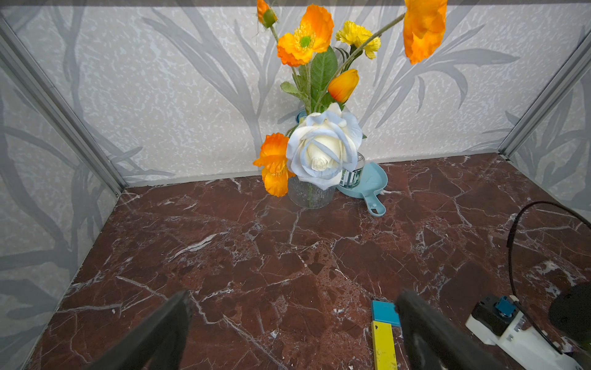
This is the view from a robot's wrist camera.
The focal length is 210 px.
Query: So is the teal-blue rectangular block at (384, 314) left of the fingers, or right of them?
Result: Right
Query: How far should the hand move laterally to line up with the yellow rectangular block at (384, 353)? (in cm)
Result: Right by 13.5 cm
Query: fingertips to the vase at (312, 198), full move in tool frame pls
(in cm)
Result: Right by 4.5 cm, down by 16.2 cm and forward by 36.1 cm
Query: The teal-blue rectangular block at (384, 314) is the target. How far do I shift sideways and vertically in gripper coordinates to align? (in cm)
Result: Right by 15.0 cm and down by 24.6 cm
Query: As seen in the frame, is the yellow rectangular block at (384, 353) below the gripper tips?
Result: Yes
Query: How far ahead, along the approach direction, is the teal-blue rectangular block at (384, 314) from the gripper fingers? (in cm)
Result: Roughly 15.2 cm
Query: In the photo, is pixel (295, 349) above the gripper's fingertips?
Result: No
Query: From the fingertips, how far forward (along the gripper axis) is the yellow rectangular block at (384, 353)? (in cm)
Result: Roughly 10.5 cm
